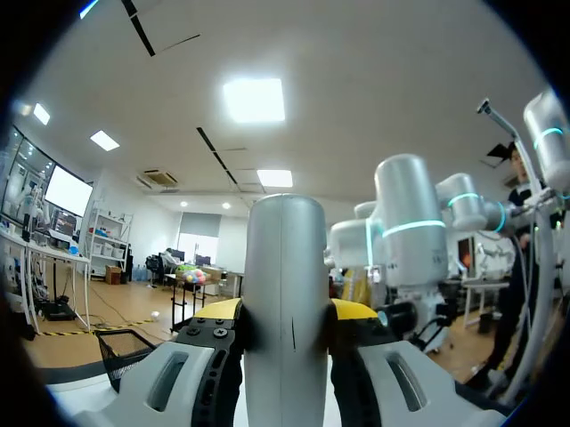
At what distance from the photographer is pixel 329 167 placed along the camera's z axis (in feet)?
9.888

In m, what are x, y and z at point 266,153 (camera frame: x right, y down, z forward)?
(-0.349, -1.026, 2.747)

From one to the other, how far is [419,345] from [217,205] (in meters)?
5.168

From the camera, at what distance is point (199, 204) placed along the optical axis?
474.2cm

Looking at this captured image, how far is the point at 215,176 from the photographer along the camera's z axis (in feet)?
11.395

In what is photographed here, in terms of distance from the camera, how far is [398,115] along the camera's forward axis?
1672mm

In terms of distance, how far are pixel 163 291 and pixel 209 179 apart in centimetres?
293.5

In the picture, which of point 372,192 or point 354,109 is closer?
point 354,109

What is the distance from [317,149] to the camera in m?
2.579

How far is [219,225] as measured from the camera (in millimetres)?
5400

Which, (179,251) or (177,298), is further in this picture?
(179,251)

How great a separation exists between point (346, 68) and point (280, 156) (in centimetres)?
172.6

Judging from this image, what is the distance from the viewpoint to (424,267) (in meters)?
0.180

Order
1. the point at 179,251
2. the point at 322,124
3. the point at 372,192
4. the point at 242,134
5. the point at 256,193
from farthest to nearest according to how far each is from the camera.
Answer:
1. the point at 179,251
2. the point at 256,193
3. the point at 372,192
4. the point at 242,134
5. the point at 322,124

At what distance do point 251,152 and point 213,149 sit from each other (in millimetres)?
615

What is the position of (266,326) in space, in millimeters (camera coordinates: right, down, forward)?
(-11, 53, 82)

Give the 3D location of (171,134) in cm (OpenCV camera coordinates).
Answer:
(-174.1, -126.6, 217.2)

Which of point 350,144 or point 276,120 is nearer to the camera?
point 276,120

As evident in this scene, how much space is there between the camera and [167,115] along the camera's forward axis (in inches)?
69.93

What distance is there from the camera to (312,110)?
186.6 cm

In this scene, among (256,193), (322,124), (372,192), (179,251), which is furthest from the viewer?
(179,251)

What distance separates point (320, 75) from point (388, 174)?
1747mm

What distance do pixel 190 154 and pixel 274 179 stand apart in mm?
1631
